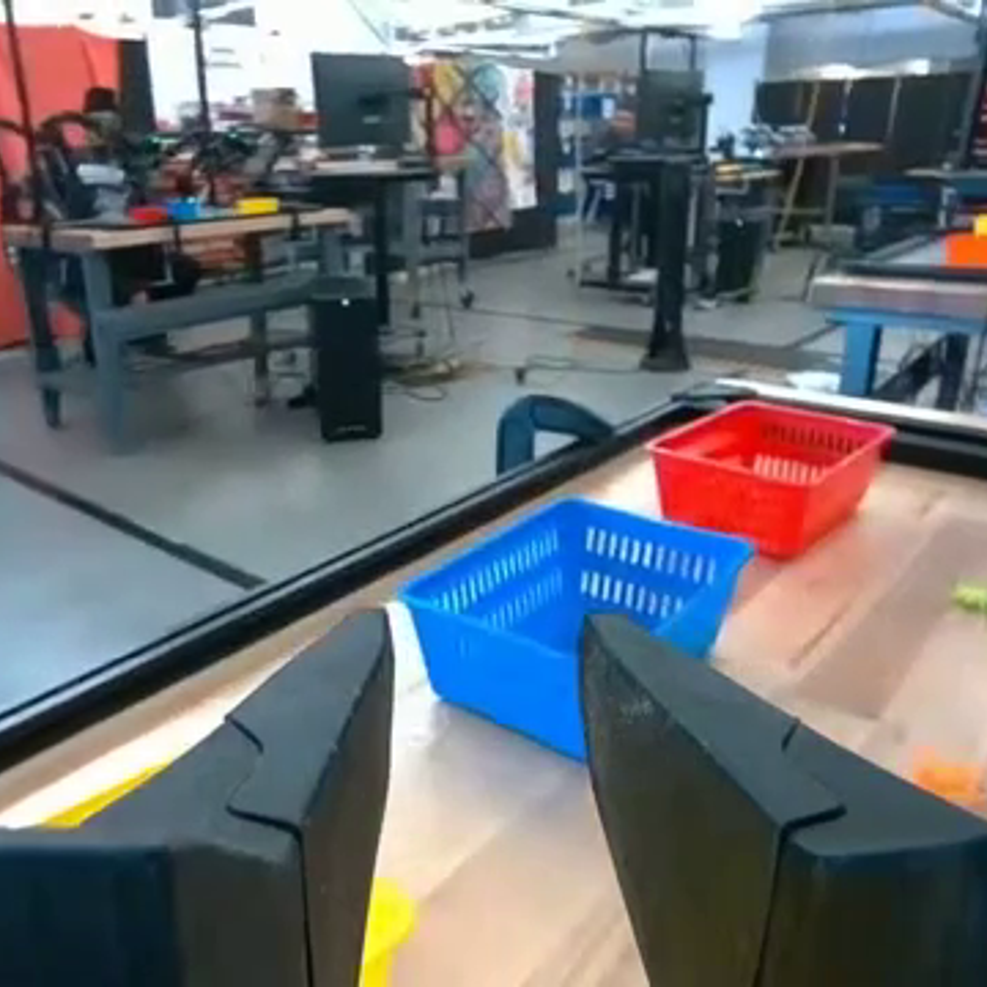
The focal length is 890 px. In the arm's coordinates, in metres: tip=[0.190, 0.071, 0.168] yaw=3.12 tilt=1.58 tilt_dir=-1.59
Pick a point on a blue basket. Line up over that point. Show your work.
Blue basket: at (588, 560)
Spot straight below the gripper: below the image
Offset right in the image ≈ 0.083 m
Offset up in the image ≈ 0.366 m
Image right, in the arm's axes = (cos(yaw), sin(yaw)) = (cos(3.12), sin(3.12)) = (-1.000, 0.022)
Image up, in the arm's axes = (-sin(yaw), cos(yaw)) = (-0.022, -1.000)
Move = offset right * image right + offset up * image up = 0.083 * (-1.000, 0.022) + 0.366 * (-0.022, -1.000) = (-0.091, -0.364) m
New position = tip + move = (0.190, 0.071) + (-0.091, -0.364) = (0.099, -0.293) m
Length of the move = sqrt((-0.091)^2 + (-0.364)^2) = 0.375 m
Lined up before the move (within 0.02 m)? 0.375 >= 0.02, so no
